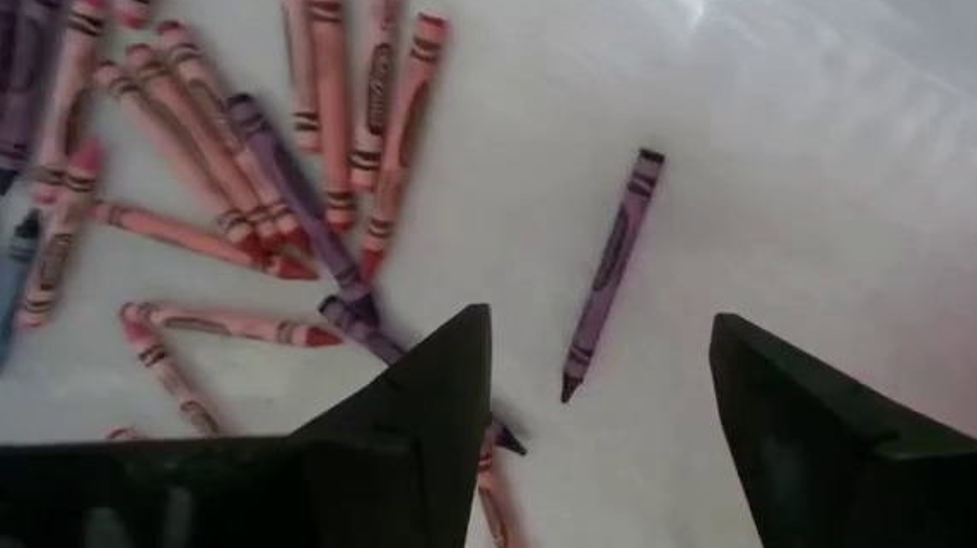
the pink crayon at <58, 144> fingertip range - 229 mm
in-hand camera vertical offset from the gripper axis to the purple-pink crayon at <40, 26> - up 59 mm
the blue crayon at <17, 263> forward distance from tips along the approach axis - 112 mm
the purple-pink crayon at <40, 26> forward offset from the jaw tips along the approach axis - 118 mm
